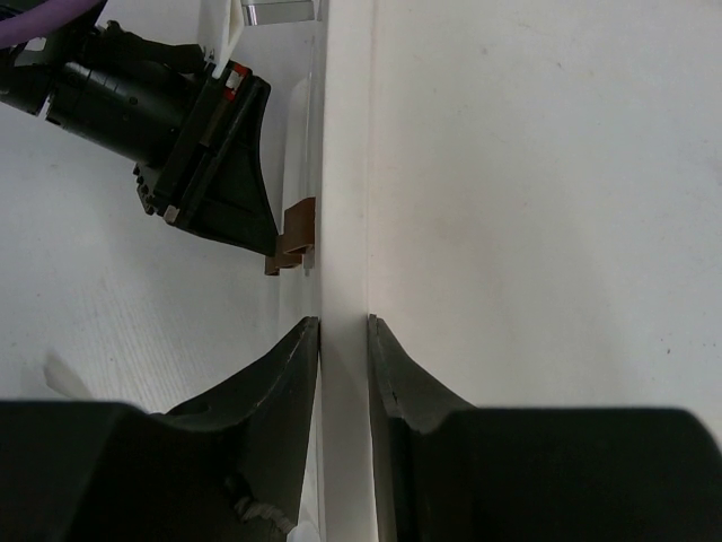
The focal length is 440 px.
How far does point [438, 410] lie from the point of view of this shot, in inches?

2.9 in

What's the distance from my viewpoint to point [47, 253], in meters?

0.350 m

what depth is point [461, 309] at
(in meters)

0.159 m

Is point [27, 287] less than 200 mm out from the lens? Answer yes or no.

No

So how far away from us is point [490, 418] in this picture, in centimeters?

3.3 cm

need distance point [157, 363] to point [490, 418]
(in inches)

14.8 in

